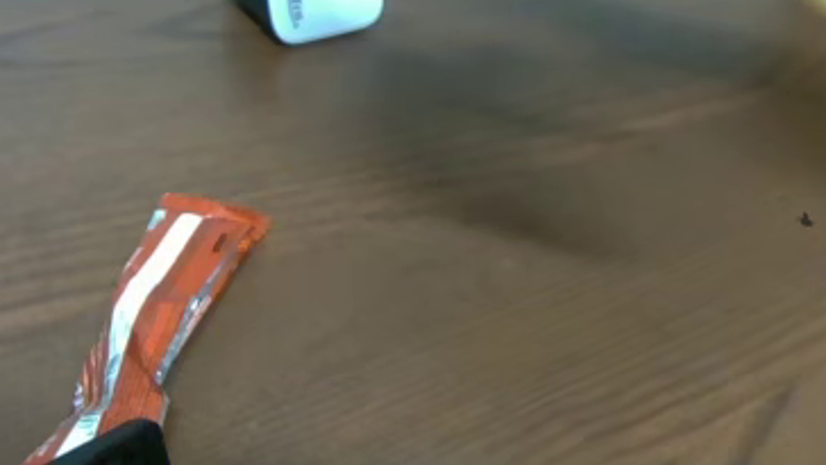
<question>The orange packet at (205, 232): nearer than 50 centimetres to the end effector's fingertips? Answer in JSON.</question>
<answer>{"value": true}</answer>
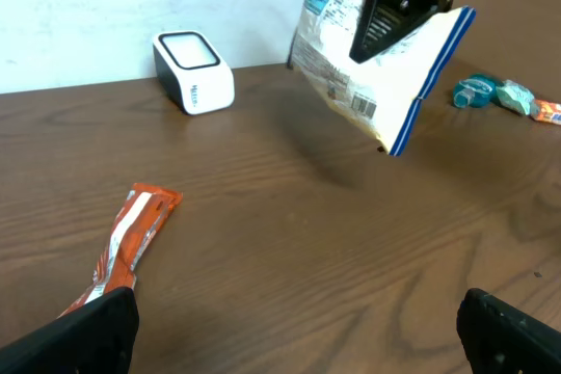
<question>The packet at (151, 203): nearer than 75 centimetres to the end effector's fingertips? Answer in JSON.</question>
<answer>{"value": true}</answer>
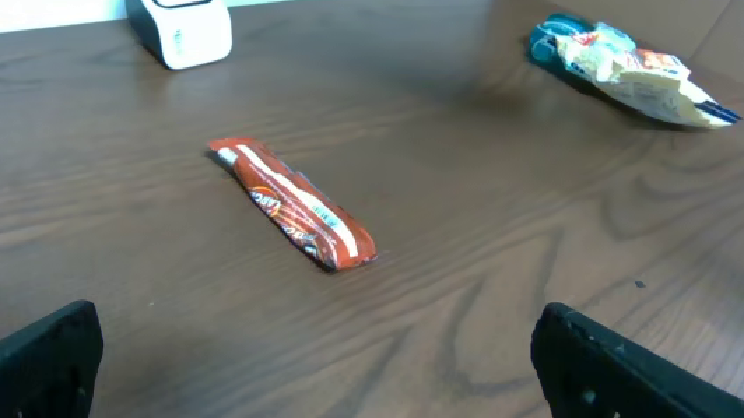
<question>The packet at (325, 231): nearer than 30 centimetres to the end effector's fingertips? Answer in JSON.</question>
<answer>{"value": true}</answer>
